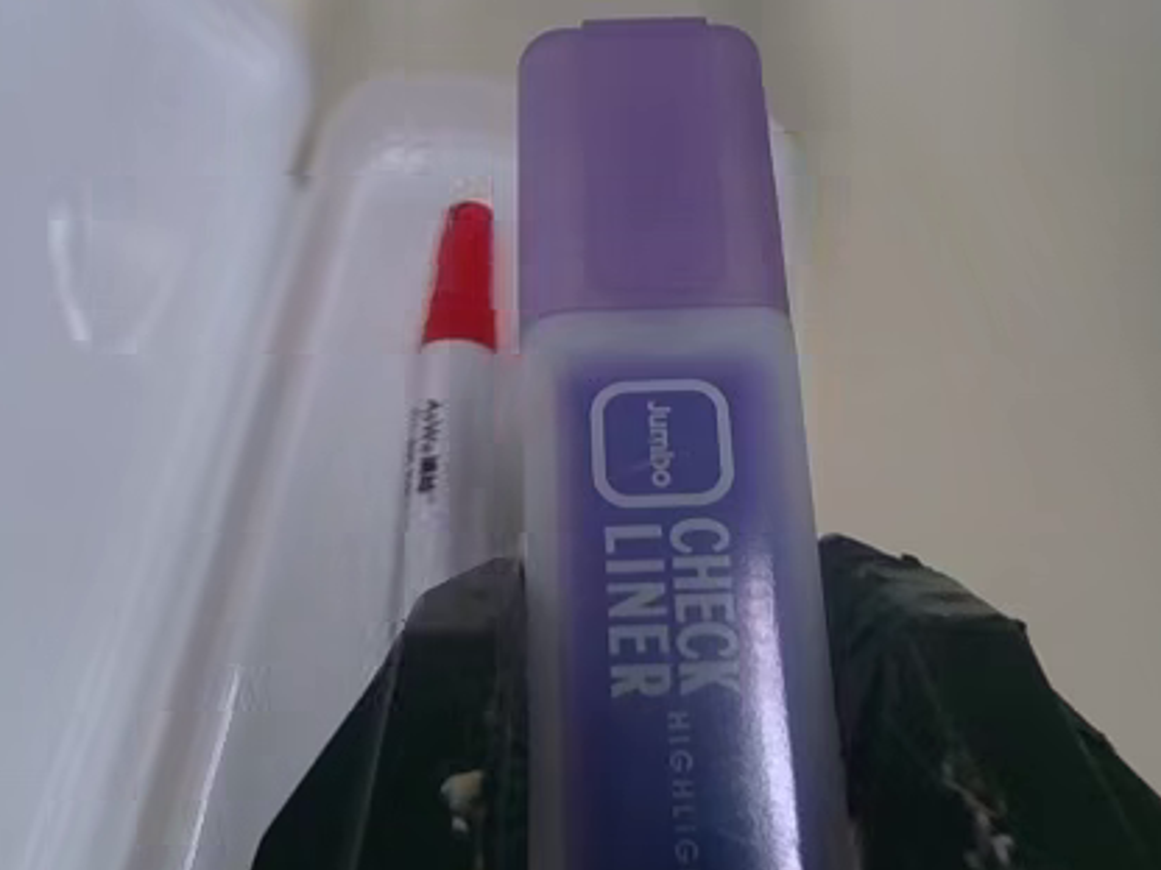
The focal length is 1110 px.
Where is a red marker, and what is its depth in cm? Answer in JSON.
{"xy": [456, 397], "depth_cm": 18.2}
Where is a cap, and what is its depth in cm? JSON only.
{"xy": [648, 179], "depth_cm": 9.9}
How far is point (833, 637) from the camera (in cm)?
8.7
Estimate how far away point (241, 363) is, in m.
0.195
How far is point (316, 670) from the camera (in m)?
0.174
